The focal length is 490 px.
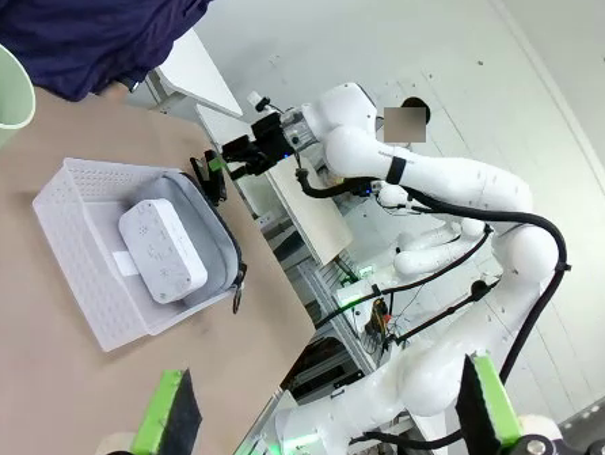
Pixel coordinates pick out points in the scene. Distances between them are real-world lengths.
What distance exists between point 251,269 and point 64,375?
586 millimetres

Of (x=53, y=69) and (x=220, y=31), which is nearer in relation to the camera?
(x=53, y=69)

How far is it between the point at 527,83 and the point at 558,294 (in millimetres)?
1372

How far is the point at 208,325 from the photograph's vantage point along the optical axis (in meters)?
0.720

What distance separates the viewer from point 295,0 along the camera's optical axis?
2.469 meters

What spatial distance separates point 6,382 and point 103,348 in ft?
0.469

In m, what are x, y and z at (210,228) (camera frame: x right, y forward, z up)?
(-0.129, 0.683, -0.002)

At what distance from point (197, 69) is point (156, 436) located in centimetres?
145.0

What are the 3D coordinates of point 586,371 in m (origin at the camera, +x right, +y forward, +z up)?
(1.920, 2.824, -0.955)

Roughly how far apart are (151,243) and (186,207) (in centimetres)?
8.7

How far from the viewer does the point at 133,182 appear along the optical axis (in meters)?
0.638

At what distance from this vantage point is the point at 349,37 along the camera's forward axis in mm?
3001

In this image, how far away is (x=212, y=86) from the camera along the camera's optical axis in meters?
1.470

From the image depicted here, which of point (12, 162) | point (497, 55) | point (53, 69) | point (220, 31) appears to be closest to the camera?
point (12, 162)

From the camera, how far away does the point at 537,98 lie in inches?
111.99

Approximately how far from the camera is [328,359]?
2.226 m

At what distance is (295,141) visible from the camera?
0.936 m

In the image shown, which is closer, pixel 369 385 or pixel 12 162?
pixel 12 162

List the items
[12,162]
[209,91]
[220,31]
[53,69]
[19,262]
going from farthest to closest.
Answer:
[220,31], [209,91], [53,69], [12,162], [19,262]

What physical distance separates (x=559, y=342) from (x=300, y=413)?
2550 millimetres

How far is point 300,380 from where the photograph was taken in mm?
2272

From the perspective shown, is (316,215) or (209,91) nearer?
(209,91)

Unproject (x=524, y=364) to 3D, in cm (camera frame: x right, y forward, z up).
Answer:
(146.5, 291.8, -89.4)
